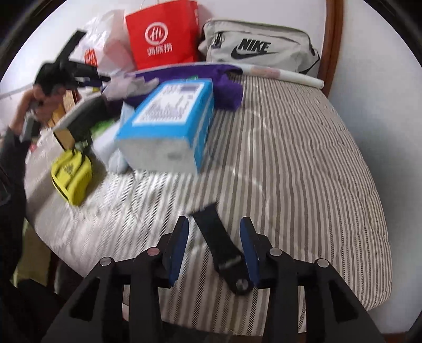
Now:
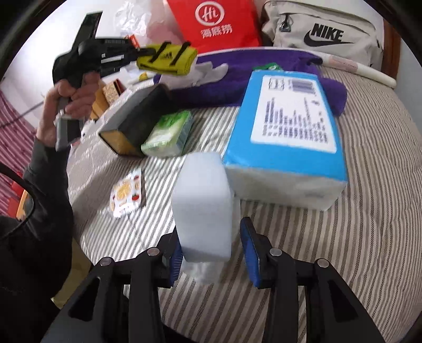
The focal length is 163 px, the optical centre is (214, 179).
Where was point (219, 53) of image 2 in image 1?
[158, 70]
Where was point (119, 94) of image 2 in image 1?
[75, 102]
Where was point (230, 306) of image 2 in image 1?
[122, 249]
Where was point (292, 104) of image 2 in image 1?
[171, 100]
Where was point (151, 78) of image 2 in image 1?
[100, 90]
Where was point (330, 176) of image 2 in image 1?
[172, 137]
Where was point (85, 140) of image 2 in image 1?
[42, 145]
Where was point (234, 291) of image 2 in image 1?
[125, 236]
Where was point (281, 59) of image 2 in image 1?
[204, 72]
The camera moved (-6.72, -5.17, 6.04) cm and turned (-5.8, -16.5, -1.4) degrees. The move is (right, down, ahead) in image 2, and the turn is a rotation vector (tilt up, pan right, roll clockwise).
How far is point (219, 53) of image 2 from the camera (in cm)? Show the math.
Match in image 1: (158, 70)
Lens distortion: too large to triangulate
Depth by eye ≈ 32.6 cm
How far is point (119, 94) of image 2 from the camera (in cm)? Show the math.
Match in image 1: (75, 102)
Lens distortion: too large to triangulate
Depth by eye ≈ 73.5 cm
